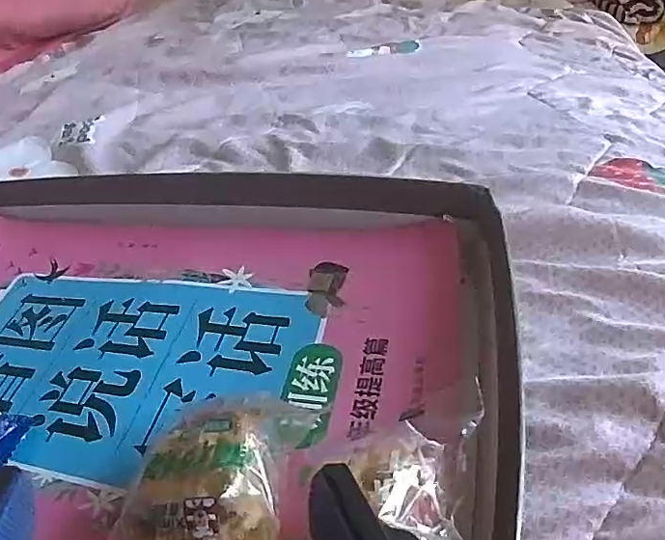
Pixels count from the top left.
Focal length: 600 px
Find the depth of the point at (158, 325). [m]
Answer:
Approx. 0.246 m
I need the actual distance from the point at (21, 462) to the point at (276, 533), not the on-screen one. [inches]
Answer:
Approx. 4.2 in
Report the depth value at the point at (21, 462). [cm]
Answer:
Approx. 18.4 cm
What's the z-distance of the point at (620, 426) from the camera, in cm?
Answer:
Approx. 19.1 cm
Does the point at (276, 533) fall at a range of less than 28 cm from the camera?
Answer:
Yes
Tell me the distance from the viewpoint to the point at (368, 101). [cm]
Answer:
Approx. 51.0 cm
